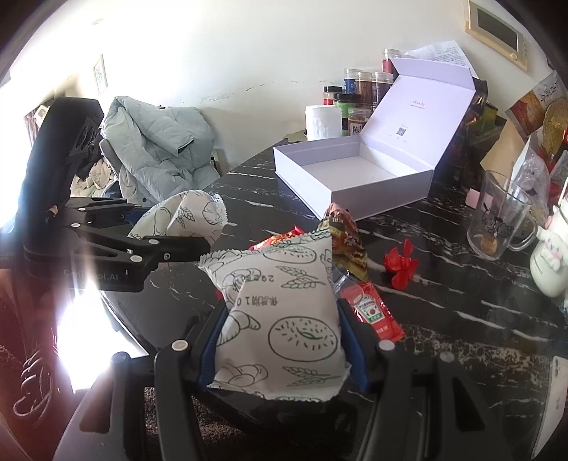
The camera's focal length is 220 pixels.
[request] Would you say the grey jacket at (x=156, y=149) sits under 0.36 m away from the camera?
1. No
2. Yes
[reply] 1. No
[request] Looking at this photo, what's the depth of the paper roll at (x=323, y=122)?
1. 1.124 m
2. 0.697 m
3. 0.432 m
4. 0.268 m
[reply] 3. 0.432 m
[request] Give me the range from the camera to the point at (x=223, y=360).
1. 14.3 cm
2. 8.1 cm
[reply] 2. 8.1 cm
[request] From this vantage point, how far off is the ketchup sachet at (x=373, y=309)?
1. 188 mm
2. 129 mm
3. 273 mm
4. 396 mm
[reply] 1. 188 mm
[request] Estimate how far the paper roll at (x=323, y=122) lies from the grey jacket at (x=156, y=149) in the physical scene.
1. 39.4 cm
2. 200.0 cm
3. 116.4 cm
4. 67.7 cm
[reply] 4. 67.7 cm
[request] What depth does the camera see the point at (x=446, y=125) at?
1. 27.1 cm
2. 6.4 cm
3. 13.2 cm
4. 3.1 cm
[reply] 1. 27.1 cm
